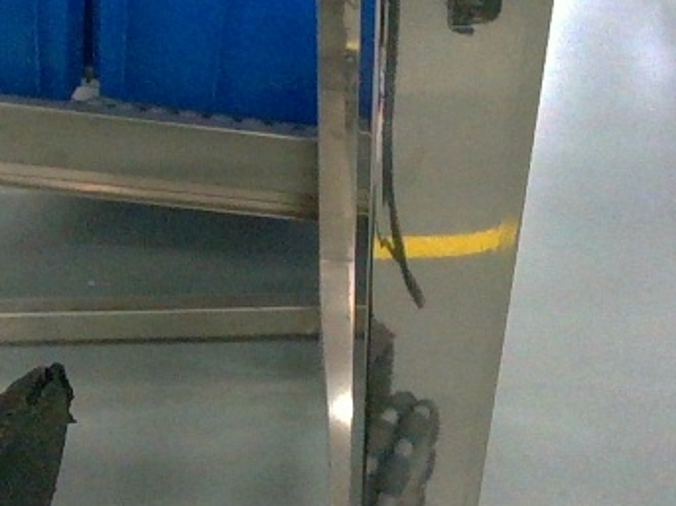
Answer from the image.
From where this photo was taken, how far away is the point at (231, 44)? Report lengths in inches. That's 33.1 in.
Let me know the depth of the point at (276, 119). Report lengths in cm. Its depth is about 90.0 cm.
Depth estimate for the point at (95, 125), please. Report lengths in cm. I'd estimate 82.3 cm.
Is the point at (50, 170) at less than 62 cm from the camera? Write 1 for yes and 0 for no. 0
